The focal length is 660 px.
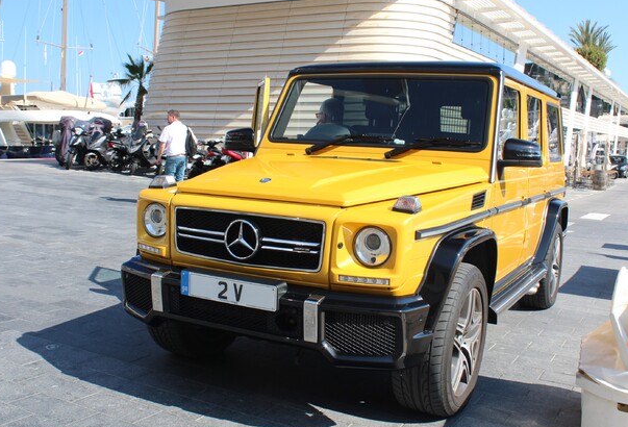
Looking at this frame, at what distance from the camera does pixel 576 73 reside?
111 ft

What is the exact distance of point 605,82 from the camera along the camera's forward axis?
38244 millimetres

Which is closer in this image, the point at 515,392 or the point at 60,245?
the point at 515,392

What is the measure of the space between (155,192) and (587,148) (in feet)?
141

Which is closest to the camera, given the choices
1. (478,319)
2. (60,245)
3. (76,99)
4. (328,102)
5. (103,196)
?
(478,319)

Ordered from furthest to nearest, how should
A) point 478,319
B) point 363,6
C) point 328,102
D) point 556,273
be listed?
point 363,6, point 556,273, point 328,102, point 478,319

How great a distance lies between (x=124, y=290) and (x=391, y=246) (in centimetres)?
165

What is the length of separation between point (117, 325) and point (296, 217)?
2386 millimetres

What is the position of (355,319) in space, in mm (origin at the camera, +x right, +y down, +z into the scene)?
(195, 494, 3089)

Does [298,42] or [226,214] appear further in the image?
[298,42]

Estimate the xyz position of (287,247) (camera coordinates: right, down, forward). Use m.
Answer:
(-0.13, 0.17, 3.26)

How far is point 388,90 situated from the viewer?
14.7 feet

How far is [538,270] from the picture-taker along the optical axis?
542cm

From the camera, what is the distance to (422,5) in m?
17.9

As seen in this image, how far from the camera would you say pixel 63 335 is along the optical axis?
4.66 m

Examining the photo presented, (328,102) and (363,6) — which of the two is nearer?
(328,102)

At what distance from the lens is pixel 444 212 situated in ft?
11.3

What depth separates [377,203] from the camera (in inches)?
131

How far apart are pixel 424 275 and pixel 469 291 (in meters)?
0.34

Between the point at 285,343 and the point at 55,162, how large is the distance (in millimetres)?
22740

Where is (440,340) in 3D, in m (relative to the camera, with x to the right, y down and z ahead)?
(0.61, 0.62, 3.22)

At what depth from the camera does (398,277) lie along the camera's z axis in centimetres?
306

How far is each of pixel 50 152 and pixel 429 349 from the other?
3013cm
